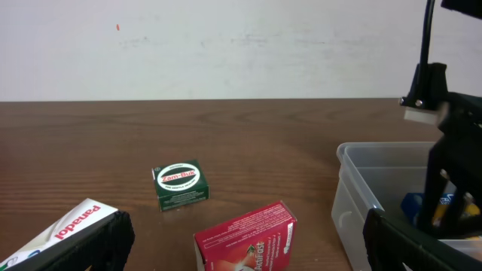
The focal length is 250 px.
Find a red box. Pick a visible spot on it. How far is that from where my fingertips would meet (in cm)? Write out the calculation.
Where the fingertips would meet: pixel (240, 222), depth ≈ 9.5 cm
Red box: pixel (245, 245), depth ≈ 19.5 cm
Forward = object depth − fingertip depth = 19.5 − 9.5 = 10.0 cm
Right of the fingertips ≈ 0.2 cm
Down from the fingertips ≈ 5.4 cm
Total distance = √(forward² + right² + down²) = √(10.0² + 0.2² + 5.4²) = 11.4 cm
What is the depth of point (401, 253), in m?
0.073
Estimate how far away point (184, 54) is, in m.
0.555
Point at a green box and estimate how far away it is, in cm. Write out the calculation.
Position in the image: (181, 185)
Opposite edges: (156, 189), (204, 178)
Apparent span = √((204 − 156)² + (189 − 178)²) = 49 px
True span ≈ 6.2 cm
Distance = focal length × true span ÷ apparent span = 250 × 6.2 ÷ 49 = 31.6 cm
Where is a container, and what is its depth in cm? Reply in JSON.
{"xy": [384, 166], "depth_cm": 28.5}
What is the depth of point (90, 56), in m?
0.541
